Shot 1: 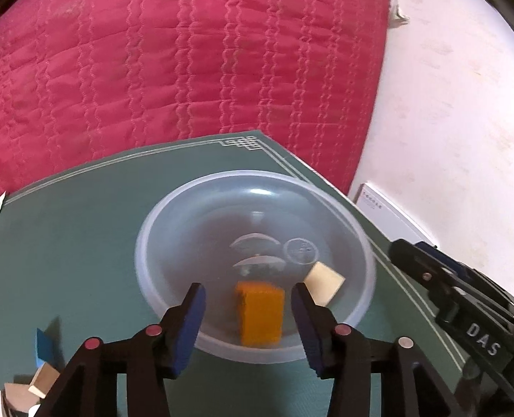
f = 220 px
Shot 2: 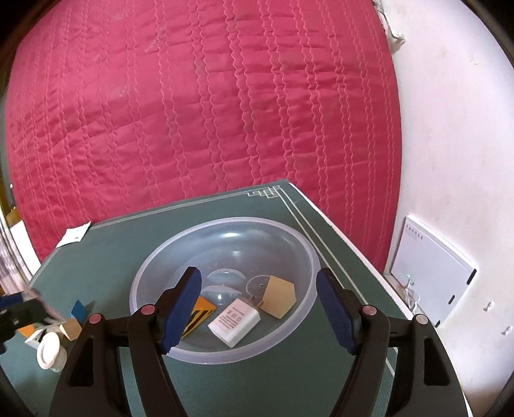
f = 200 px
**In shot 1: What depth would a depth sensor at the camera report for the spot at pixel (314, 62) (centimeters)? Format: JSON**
{"value_cm": 47.4}

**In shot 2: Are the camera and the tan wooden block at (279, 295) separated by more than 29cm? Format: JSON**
{"value": false}

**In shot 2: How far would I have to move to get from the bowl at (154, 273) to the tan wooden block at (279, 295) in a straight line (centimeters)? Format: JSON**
{"value_cm": 16.7}

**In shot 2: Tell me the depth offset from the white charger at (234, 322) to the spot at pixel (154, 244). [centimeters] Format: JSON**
{"value_cm": 17.6}

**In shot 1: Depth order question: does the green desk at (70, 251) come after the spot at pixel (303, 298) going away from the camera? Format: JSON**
{"value": true}

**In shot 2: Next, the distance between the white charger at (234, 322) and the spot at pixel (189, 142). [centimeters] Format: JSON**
{"value_cm": 45.2}

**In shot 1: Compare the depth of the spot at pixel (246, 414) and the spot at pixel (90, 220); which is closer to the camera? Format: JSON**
{"value": "spot at pixel (246, 414)"}

